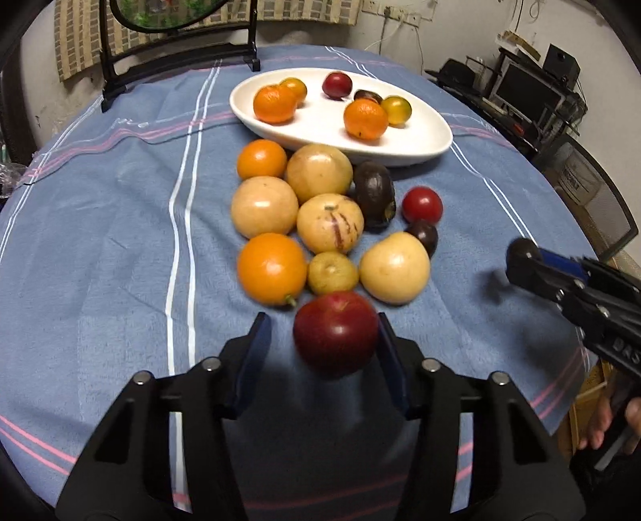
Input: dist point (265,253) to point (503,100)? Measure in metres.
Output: ~1.68 m
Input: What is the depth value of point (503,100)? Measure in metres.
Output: ~0.94 m
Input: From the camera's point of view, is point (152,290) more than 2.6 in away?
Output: yes
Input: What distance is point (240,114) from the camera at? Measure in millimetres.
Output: ~184 mm
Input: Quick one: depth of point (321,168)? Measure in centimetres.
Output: ~15 cm
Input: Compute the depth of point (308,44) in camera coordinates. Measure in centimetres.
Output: ~86 cm
